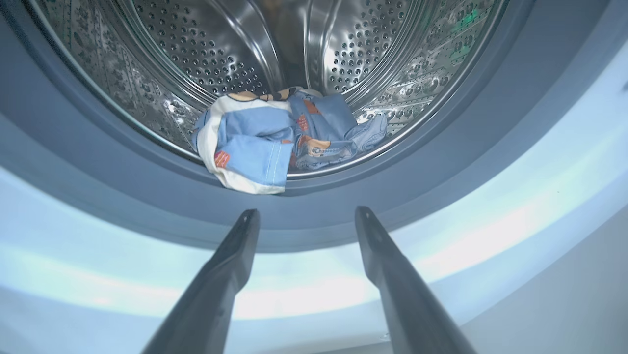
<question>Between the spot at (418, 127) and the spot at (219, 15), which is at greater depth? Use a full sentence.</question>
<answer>Comparing the spot at (219, 15) and the spot at (418, 127), the more distant object is the spot at (219, 15).</answer>
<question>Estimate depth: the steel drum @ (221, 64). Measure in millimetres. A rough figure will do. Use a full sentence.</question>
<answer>In camera coordinates, the steel drum @ (221, 64) has a depth of 385 mm.</answer>
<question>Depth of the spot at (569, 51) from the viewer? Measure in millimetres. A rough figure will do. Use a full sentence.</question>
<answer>The distance between the camera and the spot at (569, 51) comes out to 103 mm.</answer>
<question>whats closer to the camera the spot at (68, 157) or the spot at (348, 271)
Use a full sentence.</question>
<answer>For the spot at (68, 157) versus the spot at (348, 271), closer to the camera is the spot at (68, 157).</answer>
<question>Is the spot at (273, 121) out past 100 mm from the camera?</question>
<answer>Yes</answer>
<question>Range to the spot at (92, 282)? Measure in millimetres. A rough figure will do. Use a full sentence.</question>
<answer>Seen from the camera, the spot at (92, 282) lies at a depth of 159 mm.</answer>
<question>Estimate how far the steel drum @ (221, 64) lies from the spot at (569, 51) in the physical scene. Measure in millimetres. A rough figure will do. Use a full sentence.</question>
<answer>distance from the spot at (569, 51) to the steel drum @ (221, 64) is roughly 408 mm</answer>
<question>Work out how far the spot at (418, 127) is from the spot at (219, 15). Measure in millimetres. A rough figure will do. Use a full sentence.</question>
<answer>The distance from the spot at (418, 127) to the spot at (219, 15) is 330 mm.</answer>
